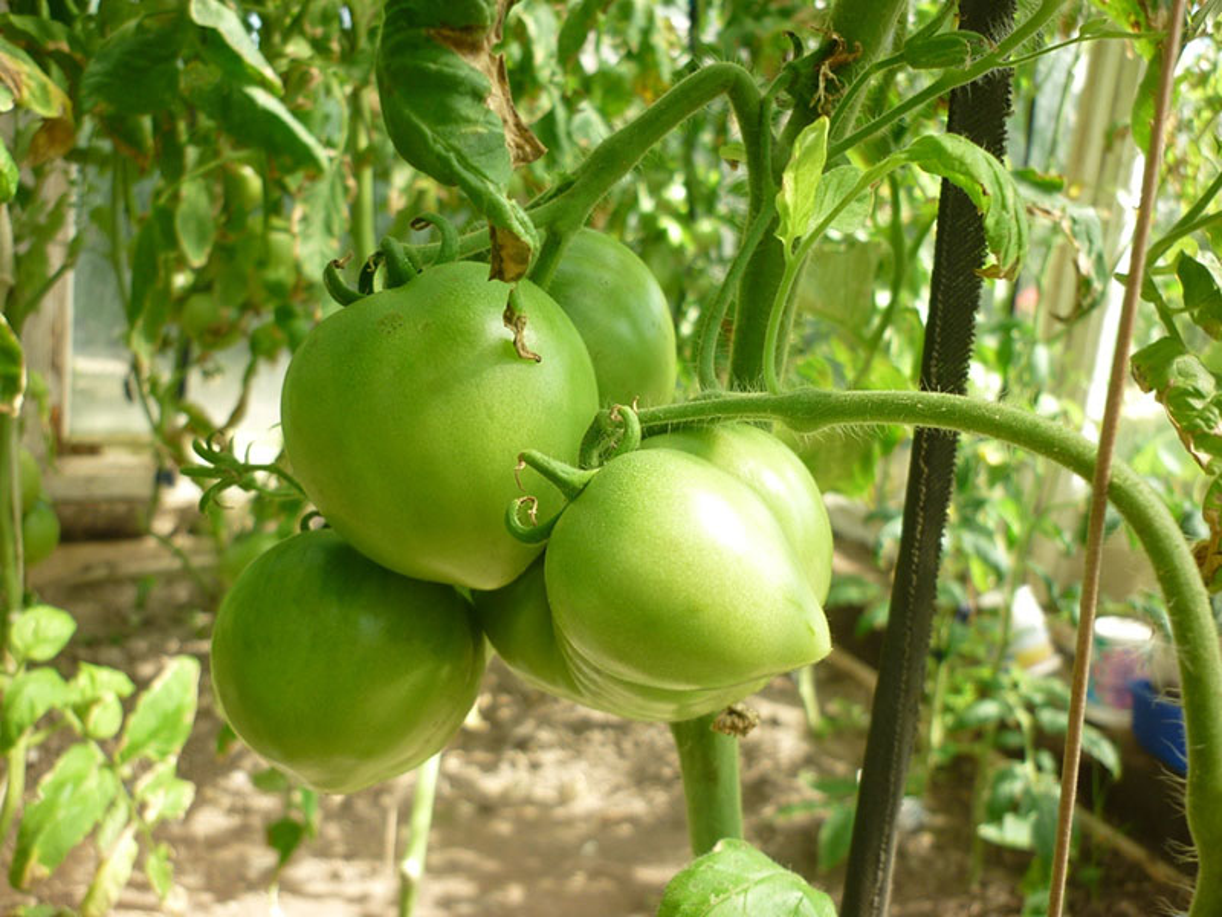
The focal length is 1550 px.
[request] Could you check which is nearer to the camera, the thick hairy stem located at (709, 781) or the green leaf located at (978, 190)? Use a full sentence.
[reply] In the comparison between the thick hairy stem located at (709, 781) and the green leaf located at (978, 190), the closer to the camera is the green leaf.
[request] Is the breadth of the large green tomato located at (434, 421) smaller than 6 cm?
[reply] Nope
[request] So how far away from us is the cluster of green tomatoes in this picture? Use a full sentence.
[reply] The cluster of green tomatoes sits 41.0 cm from the camera.
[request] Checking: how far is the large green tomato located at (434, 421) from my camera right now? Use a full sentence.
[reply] The z-distance from the camera to the large green tomato located at (434, 421) is 39.8 cm.
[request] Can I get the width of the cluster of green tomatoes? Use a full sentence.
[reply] In reality, the cluster of green tomatoes is 15.6 cm wide.
